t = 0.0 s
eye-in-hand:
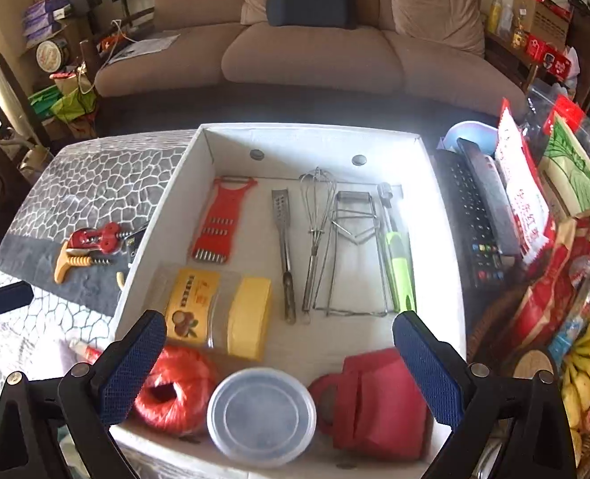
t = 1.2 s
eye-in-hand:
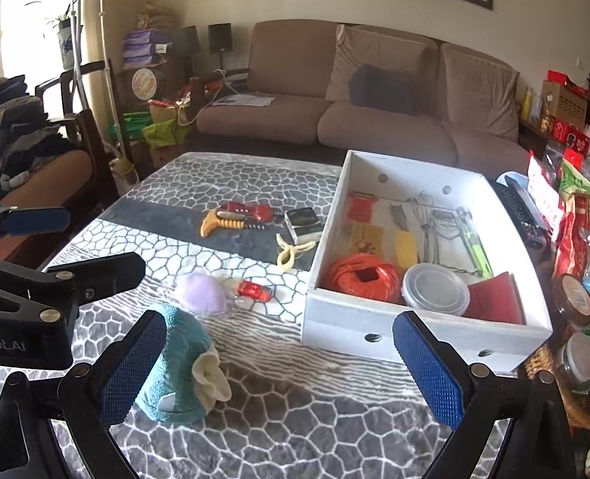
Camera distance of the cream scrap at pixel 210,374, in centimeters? 26.7 cm
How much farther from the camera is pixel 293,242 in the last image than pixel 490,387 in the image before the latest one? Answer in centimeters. 41.1 cm
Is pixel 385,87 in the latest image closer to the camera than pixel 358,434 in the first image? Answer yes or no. No
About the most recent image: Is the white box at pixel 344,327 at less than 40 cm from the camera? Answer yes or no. Yes
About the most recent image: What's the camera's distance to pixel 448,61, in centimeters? 115.8 cm
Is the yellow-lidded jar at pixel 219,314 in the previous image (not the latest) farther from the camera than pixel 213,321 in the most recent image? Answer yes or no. No
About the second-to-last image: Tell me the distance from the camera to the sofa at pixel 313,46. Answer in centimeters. 77.9 cm
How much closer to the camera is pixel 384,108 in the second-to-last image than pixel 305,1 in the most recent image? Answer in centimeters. 42.7 cm
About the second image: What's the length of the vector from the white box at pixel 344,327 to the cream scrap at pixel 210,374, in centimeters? 15.5 cm
